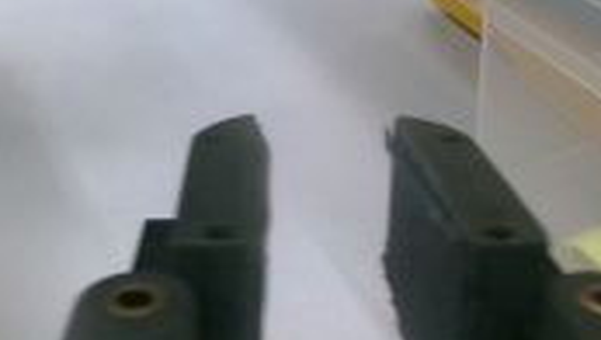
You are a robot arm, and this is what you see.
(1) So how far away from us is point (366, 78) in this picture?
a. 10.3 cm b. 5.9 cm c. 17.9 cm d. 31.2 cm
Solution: d
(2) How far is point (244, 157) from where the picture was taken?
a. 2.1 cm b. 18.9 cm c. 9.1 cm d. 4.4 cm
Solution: c
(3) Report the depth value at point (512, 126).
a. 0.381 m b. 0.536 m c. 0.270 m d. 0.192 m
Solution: d
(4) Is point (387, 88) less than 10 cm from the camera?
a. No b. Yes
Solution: a
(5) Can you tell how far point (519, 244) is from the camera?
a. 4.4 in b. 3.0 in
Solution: b
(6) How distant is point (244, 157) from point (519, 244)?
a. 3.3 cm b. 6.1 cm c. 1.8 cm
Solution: a
